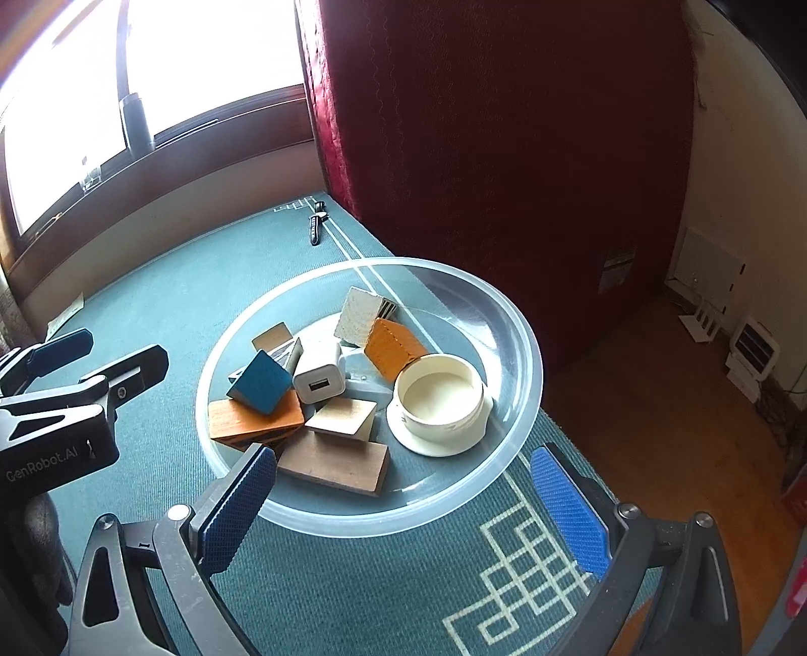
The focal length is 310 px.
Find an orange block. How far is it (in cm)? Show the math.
Position in the image: (394, 347)
Edge pixels: (373, 325), (407, 366)
Span in the image = √((407 - 373)² + (366 - 325)²) = 53 px
True span ≈ 3.2 cm
Depth = focal length × true span / span in the image = 310 × 3.2 / 53 = 18.7 cm
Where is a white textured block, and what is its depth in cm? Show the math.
Position in the image: (358, 315)
Edge pixels: (355, 346), (374, 294)
Span in the image = √((374 - 355)² + (346 - 294)²) = 55 px
True span ≈ 4.2 cm
Depth = focal length × true span / span in the image = 310 × 4.2 / 55 = 23.7 cm
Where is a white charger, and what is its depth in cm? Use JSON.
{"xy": [318, 378], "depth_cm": 17.6}
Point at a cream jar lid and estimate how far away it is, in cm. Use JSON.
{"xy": [439, 404], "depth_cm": 18.2}
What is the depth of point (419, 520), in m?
0.117
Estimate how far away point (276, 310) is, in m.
0.247
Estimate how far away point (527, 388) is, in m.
0.161
